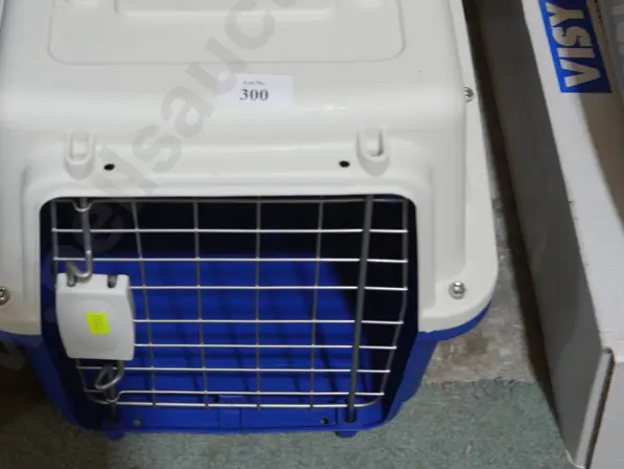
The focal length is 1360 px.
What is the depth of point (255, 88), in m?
0.705
